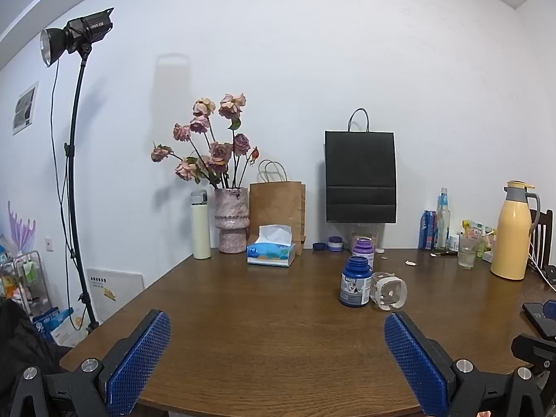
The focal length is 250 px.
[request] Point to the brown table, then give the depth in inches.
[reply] 278,338, 15.5 in
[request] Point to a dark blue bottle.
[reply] 354,280
